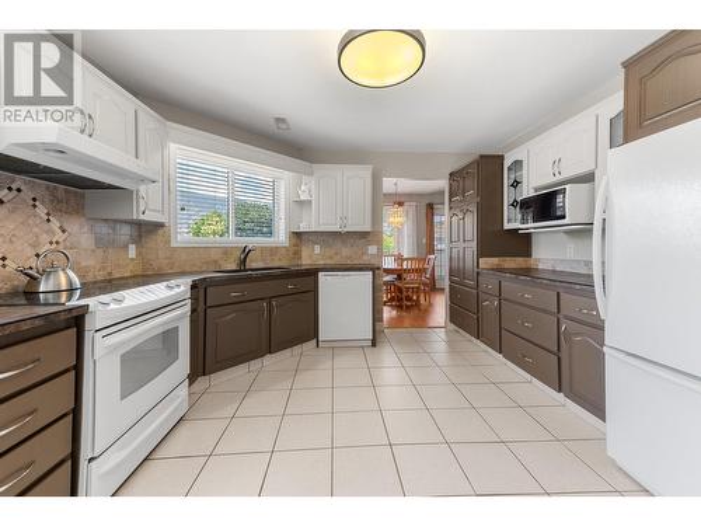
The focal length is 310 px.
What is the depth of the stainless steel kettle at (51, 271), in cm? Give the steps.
Edge pixels: (17, 271), (74, 271)
Physical span: about 29.9 cm
Apparent span = 74 - 17 = 57 px
Depth = focal length * physical span / apparent span = 310 * 29.9 / 57 = 162.6 cm
